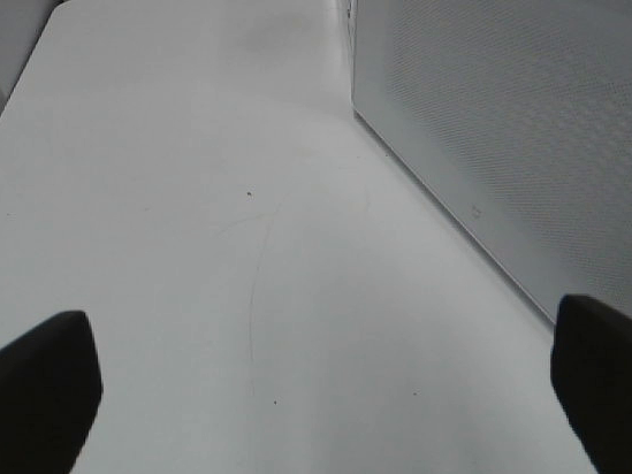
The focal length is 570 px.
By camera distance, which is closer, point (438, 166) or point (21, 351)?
point (21, 351)

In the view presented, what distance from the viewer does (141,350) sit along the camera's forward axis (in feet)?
1.326

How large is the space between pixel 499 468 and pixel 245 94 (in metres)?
0.412

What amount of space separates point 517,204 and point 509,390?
12.3 centimetres

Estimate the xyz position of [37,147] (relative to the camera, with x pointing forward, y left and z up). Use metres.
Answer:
(0.539, 0.261, 0.084)

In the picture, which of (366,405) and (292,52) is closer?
(366,405)

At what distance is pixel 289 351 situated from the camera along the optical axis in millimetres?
399

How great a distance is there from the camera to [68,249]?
0.462 m

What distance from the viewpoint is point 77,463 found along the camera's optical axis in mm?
358

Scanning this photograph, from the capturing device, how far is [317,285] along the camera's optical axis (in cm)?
43.2

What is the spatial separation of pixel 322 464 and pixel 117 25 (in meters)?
0.553

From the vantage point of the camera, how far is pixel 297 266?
444 mm

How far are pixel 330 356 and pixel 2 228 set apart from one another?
29.4 centimetres

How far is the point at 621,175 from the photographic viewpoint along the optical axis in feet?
0.973

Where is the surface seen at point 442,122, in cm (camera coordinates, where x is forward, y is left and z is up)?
(42.4, -9.6, 8.7)

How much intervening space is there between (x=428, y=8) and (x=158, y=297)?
286 millimetres

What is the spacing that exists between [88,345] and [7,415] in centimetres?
2.8

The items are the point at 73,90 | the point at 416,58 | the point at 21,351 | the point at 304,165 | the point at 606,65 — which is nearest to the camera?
the point at 21,351

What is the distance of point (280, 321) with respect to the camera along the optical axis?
1.360 ft

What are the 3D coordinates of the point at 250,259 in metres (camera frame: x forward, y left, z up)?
(0.450, 0.052, -0.018)

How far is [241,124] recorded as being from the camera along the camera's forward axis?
553 mm

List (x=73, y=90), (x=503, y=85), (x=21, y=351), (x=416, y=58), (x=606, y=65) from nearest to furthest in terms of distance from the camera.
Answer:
(x=21, y=351), (x=606, y=65), (x=503, y=85), (x=416, y=58), (x=73, y=90)

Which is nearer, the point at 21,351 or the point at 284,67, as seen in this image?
the point at 21,351
